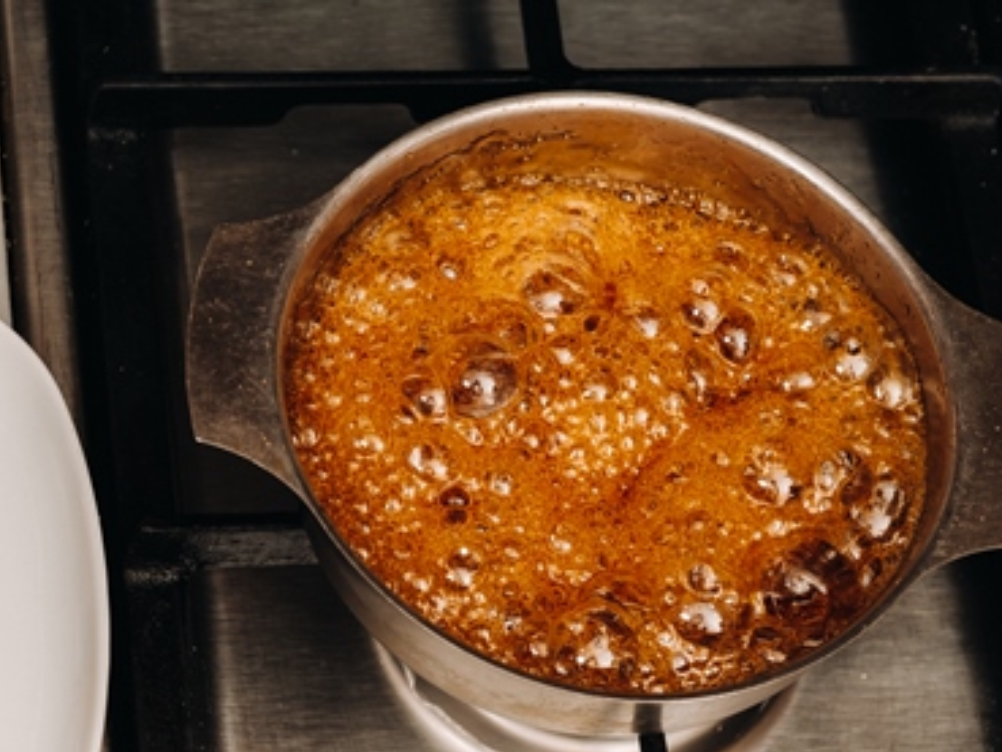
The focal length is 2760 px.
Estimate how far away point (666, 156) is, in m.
0.66
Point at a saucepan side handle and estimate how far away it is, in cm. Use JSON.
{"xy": [243, 340], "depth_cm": 61.4}
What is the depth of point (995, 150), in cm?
71.9
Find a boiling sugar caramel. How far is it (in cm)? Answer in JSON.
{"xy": [606, 427], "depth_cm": 64.5}
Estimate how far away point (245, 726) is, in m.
0.68
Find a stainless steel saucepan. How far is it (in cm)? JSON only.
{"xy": [666, 158], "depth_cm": 65.8}
